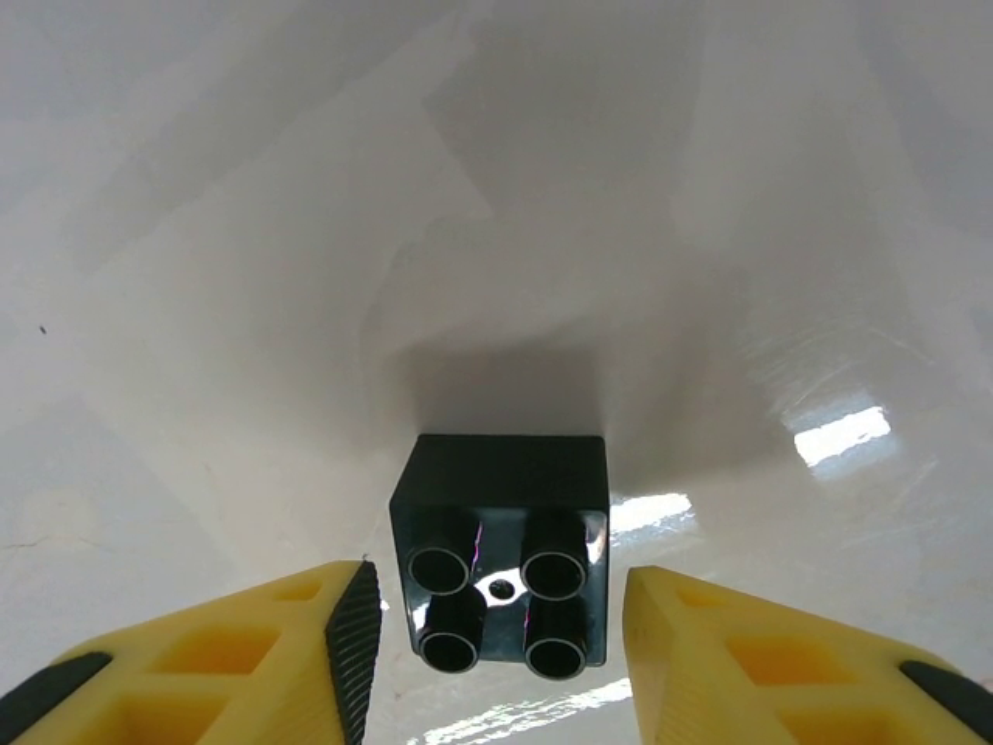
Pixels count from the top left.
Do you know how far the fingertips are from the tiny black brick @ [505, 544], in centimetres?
1.2 cm
